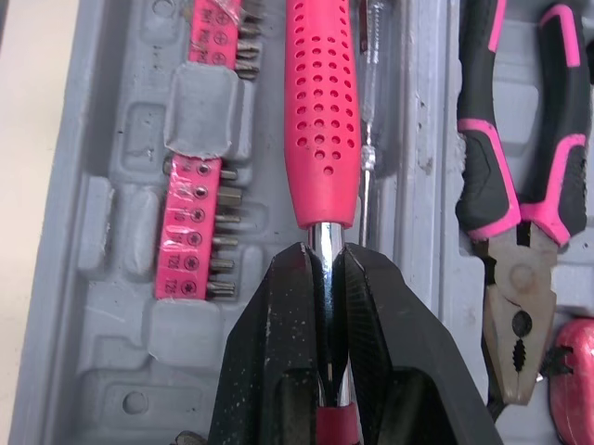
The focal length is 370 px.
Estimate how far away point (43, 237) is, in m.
0.109
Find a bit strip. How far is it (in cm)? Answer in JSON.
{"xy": [200, 213], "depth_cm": 11.7}
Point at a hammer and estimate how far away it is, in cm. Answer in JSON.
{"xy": [321, 112], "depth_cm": 10.0}
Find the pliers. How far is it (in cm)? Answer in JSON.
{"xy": [522, 278], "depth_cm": 12.9}
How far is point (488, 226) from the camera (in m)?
0.127
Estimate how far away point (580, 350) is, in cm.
13.0
